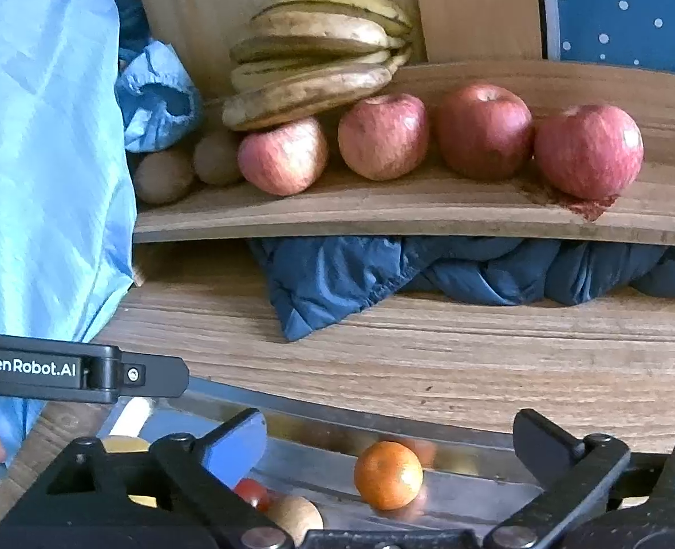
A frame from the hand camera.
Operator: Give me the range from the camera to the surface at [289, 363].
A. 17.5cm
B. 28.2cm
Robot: B
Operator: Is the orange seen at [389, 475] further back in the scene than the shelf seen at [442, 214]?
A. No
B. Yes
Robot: A
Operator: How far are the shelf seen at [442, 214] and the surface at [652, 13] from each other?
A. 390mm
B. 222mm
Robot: B
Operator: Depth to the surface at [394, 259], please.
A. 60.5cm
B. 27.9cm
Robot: B
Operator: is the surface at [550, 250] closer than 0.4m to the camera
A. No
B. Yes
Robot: B
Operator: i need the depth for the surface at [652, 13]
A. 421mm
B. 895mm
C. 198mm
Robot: C
